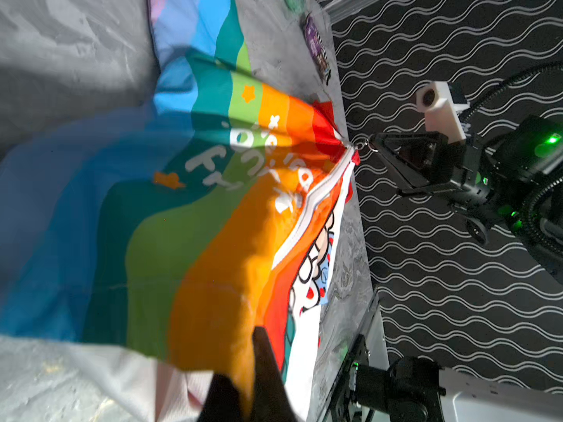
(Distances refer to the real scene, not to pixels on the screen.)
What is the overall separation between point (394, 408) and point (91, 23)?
61.9 centimetres

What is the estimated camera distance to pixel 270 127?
27.9cm

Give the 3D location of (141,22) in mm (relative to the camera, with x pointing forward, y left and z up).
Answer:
(201, 121, 153)

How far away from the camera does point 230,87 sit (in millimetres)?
234

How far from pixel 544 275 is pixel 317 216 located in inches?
24.92

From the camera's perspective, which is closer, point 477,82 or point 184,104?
point 184,104

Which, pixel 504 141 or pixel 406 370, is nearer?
pixel 504 141

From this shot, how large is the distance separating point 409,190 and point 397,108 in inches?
16.52

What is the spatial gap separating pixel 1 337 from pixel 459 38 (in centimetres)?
83.7

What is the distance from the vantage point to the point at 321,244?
10.12 inches

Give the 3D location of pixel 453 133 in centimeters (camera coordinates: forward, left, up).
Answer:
(35.1, -21.5, 9.3)

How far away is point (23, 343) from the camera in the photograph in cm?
13.2

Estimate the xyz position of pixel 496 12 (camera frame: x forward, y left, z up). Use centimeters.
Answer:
(56.7, -44.2, 38.7)

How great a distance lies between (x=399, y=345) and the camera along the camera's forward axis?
79.4cm

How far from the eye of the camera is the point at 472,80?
0.605 meters

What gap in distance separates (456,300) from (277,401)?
77.6 centimetres

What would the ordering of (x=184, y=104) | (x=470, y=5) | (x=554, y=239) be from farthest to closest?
(x=470, y=5) → (x=554, y=239) → (x=184, y=104)

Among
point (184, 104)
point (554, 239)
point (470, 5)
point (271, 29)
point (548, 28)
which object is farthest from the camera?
point (470, 5)

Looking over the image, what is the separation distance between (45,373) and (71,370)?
1.3cm

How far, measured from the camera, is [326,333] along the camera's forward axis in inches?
18.89

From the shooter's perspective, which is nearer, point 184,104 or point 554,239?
point 184,104

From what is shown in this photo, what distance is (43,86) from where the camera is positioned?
0.141 metres

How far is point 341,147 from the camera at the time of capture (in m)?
0.363
